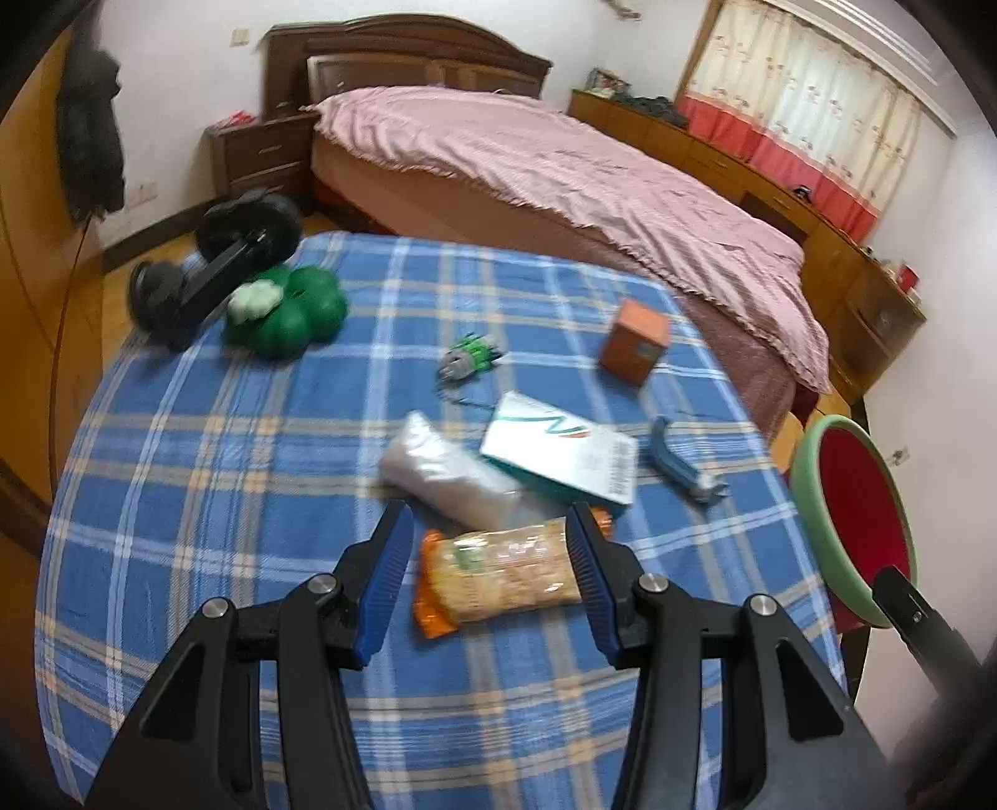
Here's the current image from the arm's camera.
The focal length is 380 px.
Operator: Which direction, right or left, gets the box at column 569, row 457 over to the green toy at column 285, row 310?
Robot: left
Operator: Looking at the frame, which way is the green toy from the box at column 569, row 457, up or down?
Robot: up
